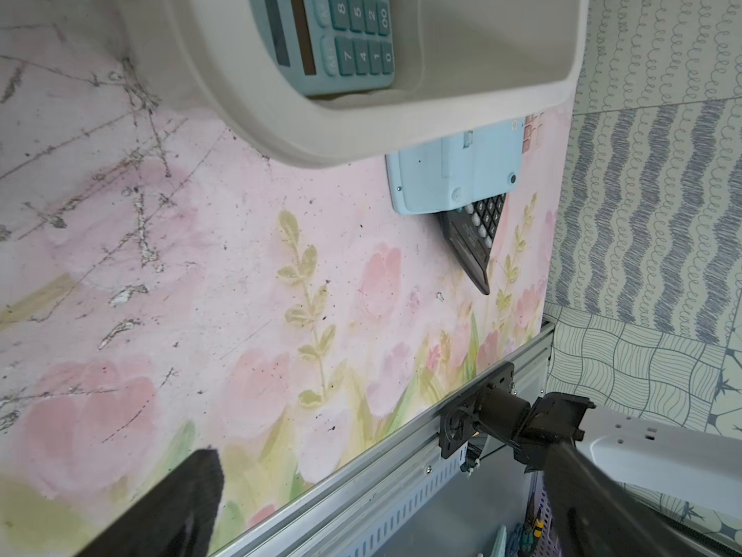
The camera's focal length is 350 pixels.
- Need to know: does aligning with the calculator at 319,13 require a leftward move of the jaws?
- yes
- How far from the camera would you say the calculator at 319,13 is? Use inches.
- 7.4 inches
